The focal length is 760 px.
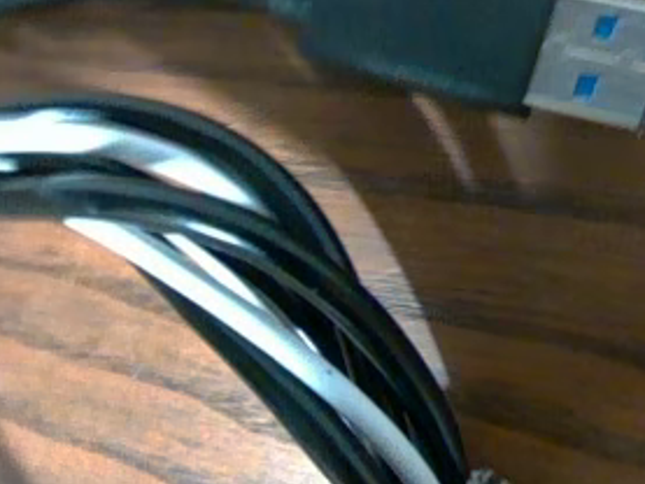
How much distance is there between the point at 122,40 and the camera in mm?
112

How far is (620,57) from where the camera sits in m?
0.08

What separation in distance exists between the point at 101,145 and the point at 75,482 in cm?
6.2

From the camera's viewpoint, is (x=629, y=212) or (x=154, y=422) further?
(x=154, y=422)

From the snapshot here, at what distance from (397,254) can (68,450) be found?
0.07 m

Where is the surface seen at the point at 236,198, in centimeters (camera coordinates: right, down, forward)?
(-1.0, -0.5, 9.0)

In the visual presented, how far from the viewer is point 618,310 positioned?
3.31 inches

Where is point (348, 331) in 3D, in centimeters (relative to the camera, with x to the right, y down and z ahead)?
(0.3, 1.0, 8.5)

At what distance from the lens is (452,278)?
0.09 m

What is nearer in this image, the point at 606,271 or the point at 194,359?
the point at 606,271

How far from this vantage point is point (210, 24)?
105mm

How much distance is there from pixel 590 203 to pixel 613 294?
1.1cm

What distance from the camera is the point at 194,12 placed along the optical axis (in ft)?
0.35

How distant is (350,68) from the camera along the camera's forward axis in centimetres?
9.6

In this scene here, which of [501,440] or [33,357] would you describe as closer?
[501,440]

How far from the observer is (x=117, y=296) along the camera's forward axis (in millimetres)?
118

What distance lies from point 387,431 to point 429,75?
0.04 meters

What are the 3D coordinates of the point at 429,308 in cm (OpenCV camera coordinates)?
(1.4, 0.8, 9.5)

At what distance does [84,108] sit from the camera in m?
0.10

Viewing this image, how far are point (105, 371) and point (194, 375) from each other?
0.02 meters

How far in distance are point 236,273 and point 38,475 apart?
0.07m
